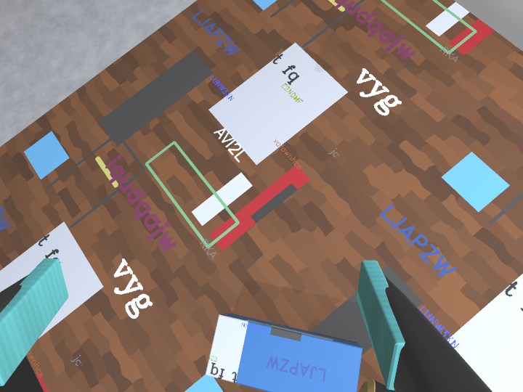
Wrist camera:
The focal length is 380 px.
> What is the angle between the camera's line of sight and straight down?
18°.
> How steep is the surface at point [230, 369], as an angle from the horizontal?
0°.
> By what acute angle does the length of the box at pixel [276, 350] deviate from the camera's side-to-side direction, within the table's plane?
12°.
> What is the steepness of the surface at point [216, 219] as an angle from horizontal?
0°.
